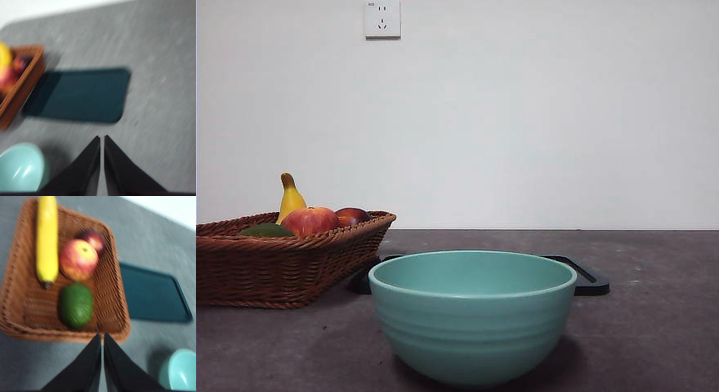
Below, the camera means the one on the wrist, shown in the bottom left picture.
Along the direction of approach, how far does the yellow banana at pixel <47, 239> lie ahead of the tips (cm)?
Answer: 24.1 cm
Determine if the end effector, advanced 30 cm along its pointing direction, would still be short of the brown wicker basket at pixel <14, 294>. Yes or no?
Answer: no
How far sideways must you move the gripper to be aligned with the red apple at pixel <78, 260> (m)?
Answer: 0.044 m left
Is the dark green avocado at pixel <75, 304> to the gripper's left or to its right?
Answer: left
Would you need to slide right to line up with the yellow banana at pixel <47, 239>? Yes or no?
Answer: no
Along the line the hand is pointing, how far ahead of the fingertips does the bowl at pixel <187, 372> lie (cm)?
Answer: 19.2 cm
